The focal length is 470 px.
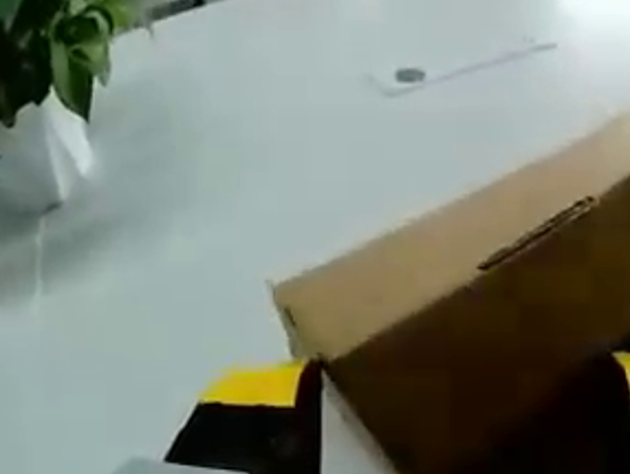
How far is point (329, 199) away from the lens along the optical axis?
424 millimetres

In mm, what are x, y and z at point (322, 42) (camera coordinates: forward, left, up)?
(684, -1, 297)

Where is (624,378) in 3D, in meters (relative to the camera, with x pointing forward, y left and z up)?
(0.083, -0.064, -0.034)

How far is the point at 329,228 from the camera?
1.309 feet

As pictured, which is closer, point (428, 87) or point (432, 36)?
point (428, 87)

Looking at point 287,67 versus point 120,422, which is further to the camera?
point 287,67

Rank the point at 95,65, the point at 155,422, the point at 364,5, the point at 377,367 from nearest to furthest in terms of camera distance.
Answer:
the point at 377,367 → the point at 155,422 → the point at 95,65 → the point at 364,5

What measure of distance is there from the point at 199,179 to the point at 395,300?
40.2cm

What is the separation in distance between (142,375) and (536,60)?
1.963 feet

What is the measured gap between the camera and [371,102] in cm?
53.1

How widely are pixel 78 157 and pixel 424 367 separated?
529 mm

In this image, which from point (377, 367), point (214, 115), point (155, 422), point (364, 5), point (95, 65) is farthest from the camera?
point (364, 5)

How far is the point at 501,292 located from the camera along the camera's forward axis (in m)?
0.100

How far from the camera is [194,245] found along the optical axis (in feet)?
1.356

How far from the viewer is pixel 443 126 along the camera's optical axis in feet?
1.548

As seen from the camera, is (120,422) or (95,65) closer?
(120,422)

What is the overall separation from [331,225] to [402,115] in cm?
18.0

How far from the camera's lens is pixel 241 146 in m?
0.511

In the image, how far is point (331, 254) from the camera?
0.378 m

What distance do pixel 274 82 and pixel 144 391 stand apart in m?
0.435

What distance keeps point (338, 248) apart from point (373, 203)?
0.191 feet

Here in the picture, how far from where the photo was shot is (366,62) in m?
0.609

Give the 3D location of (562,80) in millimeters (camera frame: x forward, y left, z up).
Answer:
(506, -310, 197)
